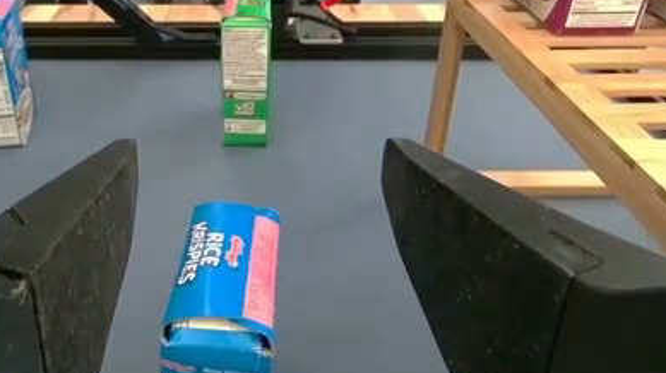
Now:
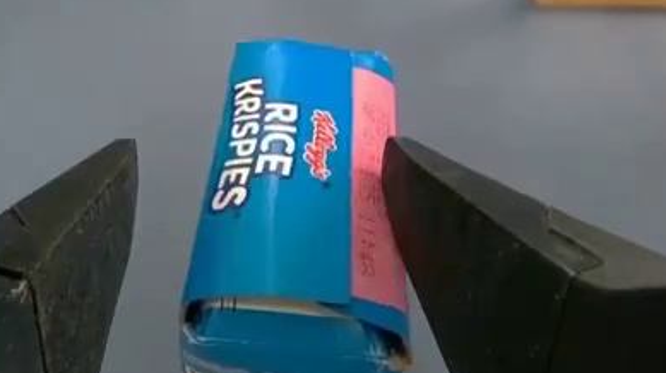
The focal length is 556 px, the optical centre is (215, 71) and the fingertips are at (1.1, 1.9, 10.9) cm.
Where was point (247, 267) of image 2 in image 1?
[195, 304]
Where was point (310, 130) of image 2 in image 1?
[229, 245]
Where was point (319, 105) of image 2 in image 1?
[235, 233]
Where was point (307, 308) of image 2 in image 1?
[224, 325]
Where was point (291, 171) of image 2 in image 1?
[218, 264]
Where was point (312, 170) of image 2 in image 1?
[229, 263]
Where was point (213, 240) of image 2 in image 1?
[178, 296]
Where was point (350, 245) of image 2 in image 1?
[245, 295]
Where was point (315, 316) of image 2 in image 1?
[228, 330]
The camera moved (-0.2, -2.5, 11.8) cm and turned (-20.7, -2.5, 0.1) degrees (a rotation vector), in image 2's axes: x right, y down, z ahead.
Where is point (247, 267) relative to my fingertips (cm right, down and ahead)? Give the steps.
Same point in image 1: (195, 304)
Lens distortion: small
Without the rotation = (195, 304) rotated by (20.7, 2.5, -0.1) degrees = (220, 91)
Parallax in y = 91 − 267 = -176 px
Pixels from centre = 91 − 71 = 20 px
Depth = (focal length × move down − pixels from centre × move ahead) / parallax = (556 × (-2.5) − 20 × 11.8) / (-176) = (-1390 − 236) / (-176) = -1626 / (-176) = 9.2 cm
Right of the camera = (x − centre x) × depth / focal length = (247 − 215) × 9.2 / 556 = 0.5 cm
Down from the camera = (y − centre y) × depth / focal length = (267 − 71) × 9.2 / 556 = 3.2 cm
From the fingertips = (right, down, depth) − fingertips = (0.5, 3.2, 9.2) − (1.1, 1.9, 10.9) = (-0.6, 1.3, -1.7) cm
Would the fingertips close on that exact spot? yes
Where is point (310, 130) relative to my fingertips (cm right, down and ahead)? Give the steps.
Same point in image 1: (229, 245)
Lens distortion: small
Without the rotation = (229, 245) rotated by (20.7, 2.5, -0.1) degrees = (253, 39)
Parallax in y = 39 − 130 = -91 px
Pixels from centre = 39 − 71 = -32 px
Depth = (focal length × move down − pixels from centre × move ahead) / parallax = (556 × (-2.5) − (-32) × 11.8) / (-91) = (-1390 − (-377.6)) / (-91) = -1012.4 / (-91) = 11.1 cm
Right of the camera = (x − centre x) × depth / focal length = (310 − 215) × 11.1 / 556 = 1.9 cm
Down from the camera = (y − centre y) × depth / focal length = (130 − 71) × 11.1 / 556 = 1.2 cm
From the fingertips = (right, down, depth) − fingertips = (1.9, 1.2, 11.1) − (1.1, 1.9, 10.9) = (0.8, -0.7, 0.2) cm
Would the fingertips close on that exact spot? yes
